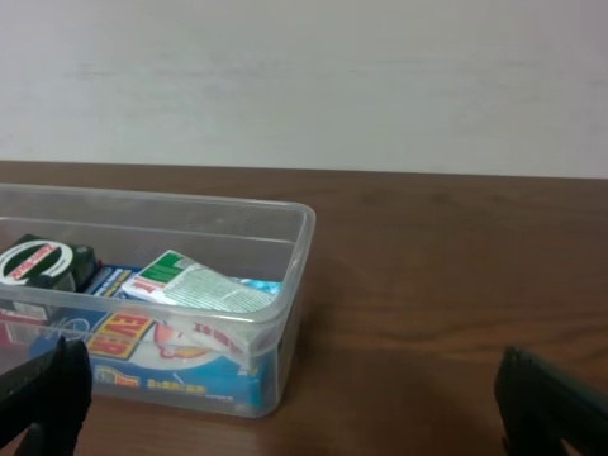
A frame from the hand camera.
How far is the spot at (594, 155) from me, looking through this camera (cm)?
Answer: Around 55.8 centimetres.
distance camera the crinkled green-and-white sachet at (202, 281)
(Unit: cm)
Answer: Around 29.5 centimetres.
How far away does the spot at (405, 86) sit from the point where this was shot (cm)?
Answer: Around 53.4 centimetres.
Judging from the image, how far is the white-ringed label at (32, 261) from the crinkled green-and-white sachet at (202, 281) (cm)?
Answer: Around 13.5 centimetres.
